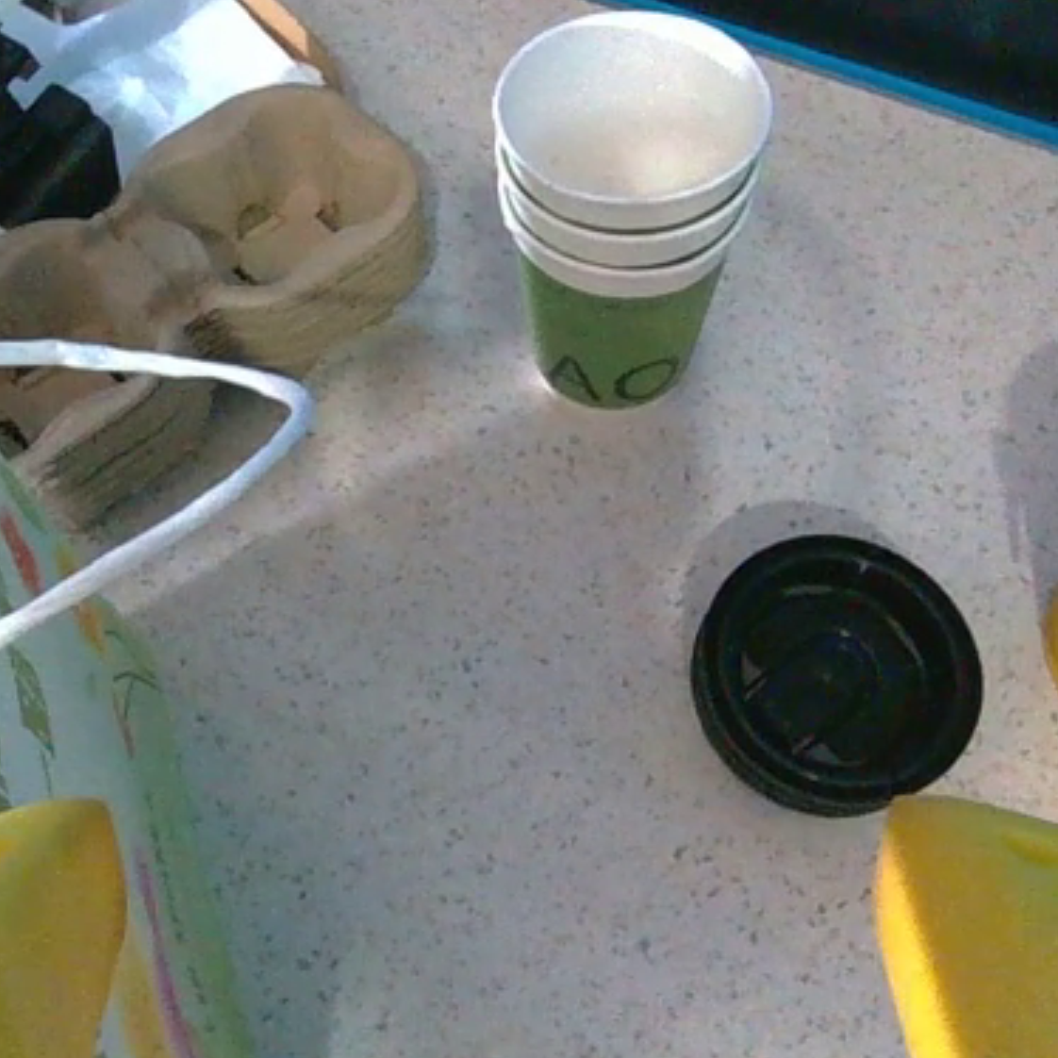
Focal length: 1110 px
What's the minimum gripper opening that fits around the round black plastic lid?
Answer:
approximately 8.8cm
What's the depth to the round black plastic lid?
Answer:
approximately 37.4cm
